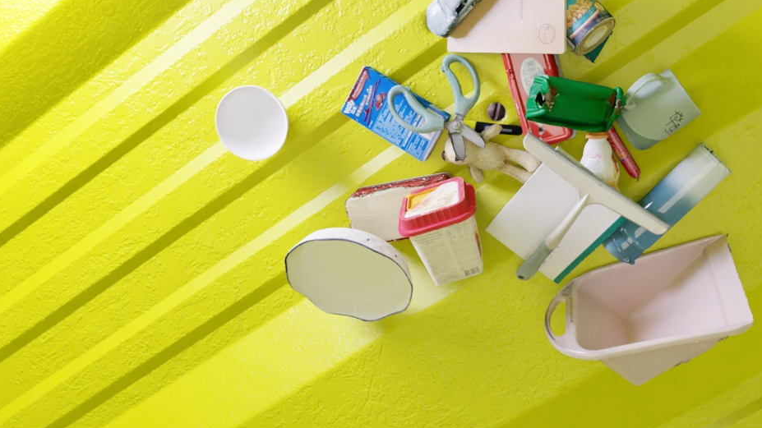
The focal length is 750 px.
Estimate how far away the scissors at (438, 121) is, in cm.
114.3
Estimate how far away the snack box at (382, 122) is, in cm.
118.2
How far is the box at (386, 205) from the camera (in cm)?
119.0
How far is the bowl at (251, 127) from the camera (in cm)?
120.0
